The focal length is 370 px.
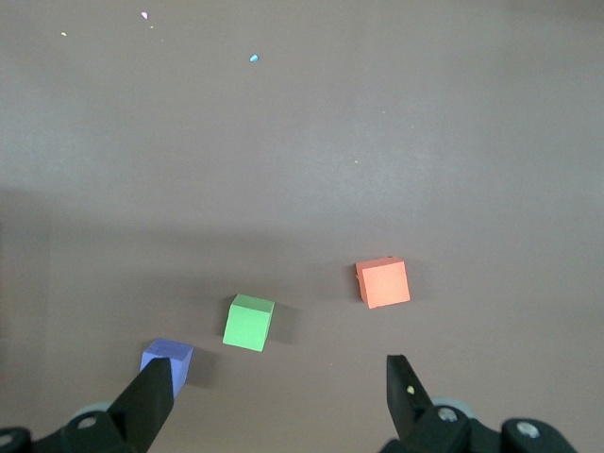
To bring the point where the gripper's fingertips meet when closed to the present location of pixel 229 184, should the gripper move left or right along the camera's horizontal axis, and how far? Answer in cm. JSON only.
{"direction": "left", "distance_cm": 10.5}

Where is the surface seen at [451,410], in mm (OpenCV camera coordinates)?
(43, 53, 105)

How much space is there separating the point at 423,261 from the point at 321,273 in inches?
6.42

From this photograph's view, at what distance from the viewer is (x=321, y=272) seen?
1.903 feet

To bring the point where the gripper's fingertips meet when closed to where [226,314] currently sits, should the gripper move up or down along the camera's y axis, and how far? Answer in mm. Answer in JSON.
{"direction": "down", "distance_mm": 79}

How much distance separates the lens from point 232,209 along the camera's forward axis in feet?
1.87

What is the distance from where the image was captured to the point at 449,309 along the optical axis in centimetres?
58.7

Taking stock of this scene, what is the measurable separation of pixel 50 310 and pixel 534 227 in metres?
0.79

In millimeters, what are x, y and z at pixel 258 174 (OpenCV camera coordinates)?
(-71, -83, 566)

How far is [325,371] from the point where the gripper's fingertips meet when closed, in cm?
46.7

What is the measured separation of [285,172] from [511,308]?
1.395 feet

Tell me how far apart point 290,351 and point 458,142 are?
425 mm

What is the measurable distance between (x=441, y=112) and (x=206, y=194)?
38.5cm

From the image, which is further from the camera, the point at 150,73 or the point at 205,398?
the point at 205,398

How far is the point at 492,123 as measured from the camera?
0.56m

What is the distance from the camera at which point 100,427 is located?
100 millimetres

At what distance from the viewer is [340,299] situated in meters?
0.58

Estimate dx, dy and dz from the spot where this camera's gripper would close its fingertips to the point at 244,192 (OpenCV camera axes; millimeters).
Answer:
(-81, -114, 405)

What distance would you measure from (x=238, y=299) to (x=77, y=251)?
0.883 ft

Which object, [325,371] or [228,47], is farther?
[325,371]

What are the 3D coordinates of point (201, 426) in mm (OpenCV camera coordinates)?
(-170, 329, 601)

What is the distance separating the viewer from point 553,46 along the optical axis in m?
0.55

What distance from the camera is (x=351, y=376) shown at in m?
0.59

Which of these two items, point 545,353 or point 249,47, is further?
point 545,353

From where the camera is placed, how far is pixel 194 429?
1.974 feet
